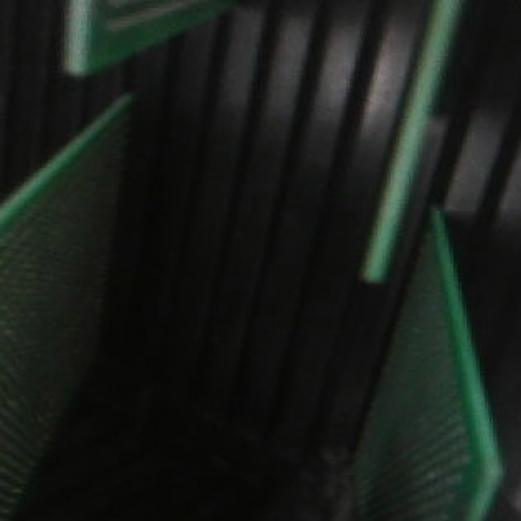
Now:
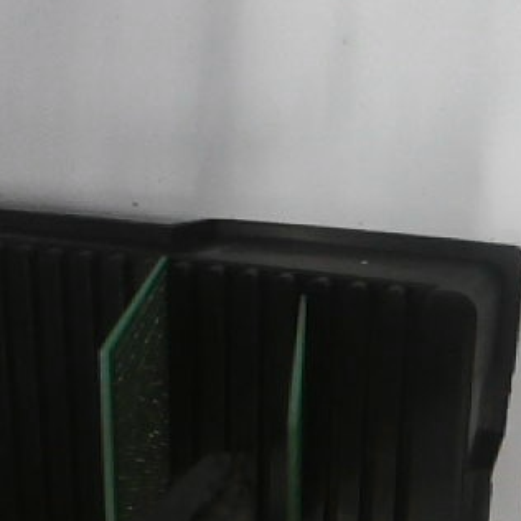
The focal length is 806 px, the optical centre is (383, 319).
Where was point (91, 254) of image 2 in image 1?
out of view
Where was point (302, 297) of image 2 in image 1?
out of view
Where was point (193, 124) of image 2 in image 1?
out of view
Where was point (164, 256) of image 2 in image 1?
out of view
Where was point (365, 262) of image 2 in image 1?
out of view
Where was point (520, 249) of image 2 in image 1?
out of view
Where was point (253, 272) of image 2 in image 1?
out of view
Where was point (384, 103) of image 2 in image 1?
out of view
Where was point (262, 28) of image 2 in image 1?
out of view
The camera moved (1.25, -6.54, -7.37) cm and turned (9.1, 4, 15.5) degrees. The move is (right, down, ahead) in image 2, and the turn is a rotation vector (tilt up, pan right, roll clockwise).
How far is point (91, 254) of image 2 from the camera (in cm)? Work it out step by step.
In image 1: out of view, so can't triangulate
Depth ≈ 21.5 cm
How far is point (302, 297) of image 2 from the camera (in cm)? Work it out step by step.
In image 1: out of view, so can't triangulate
Depth ≈ 20.0 cm
